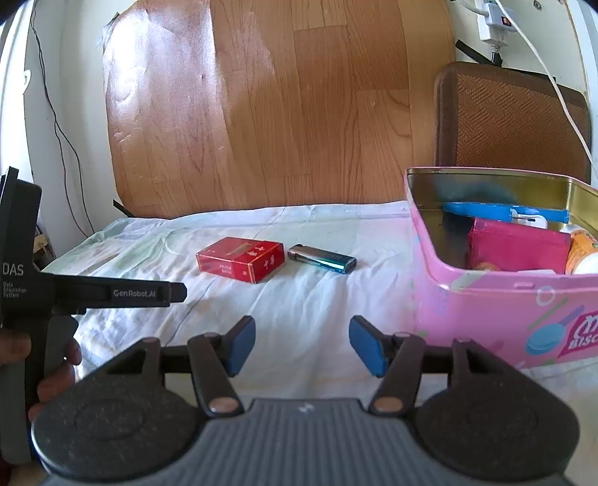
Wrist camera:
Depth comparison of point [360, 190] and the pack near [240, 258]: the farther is point [360, 190].
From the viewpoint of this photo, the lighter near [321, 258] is 28 centimeters away.
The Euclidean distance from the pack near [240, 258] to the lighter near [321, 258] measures 8 centimeters.
